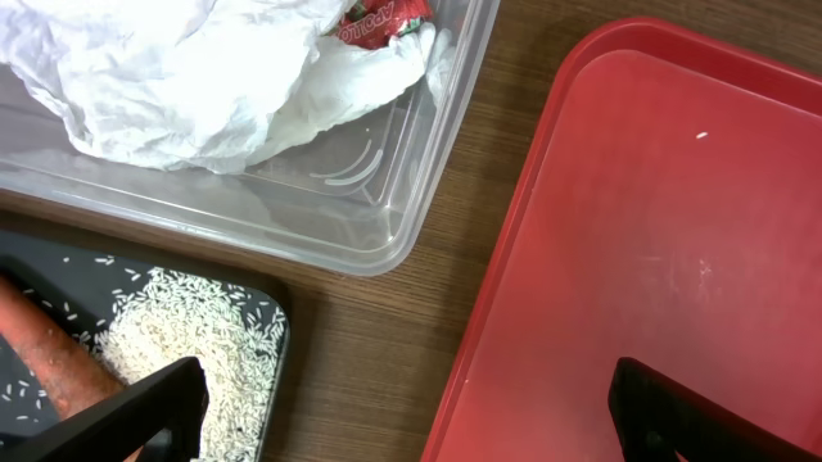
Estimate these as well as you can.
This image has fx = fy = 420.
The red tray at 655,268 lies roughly 0.240 meters from the fingertips.
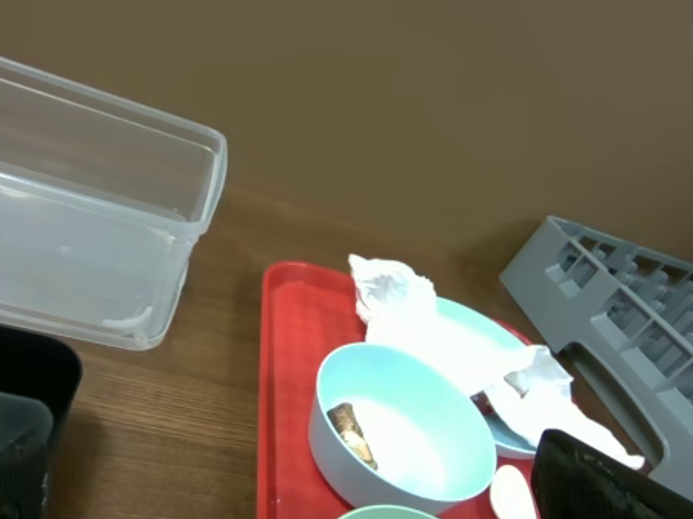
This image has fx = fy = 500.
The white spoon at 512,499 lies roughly 0.322 meters from the fingertips.
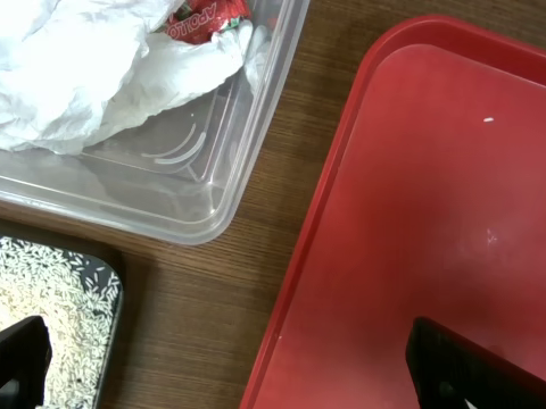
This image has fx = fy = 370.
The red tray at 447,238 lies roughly 0.239 meters from the fingertips.
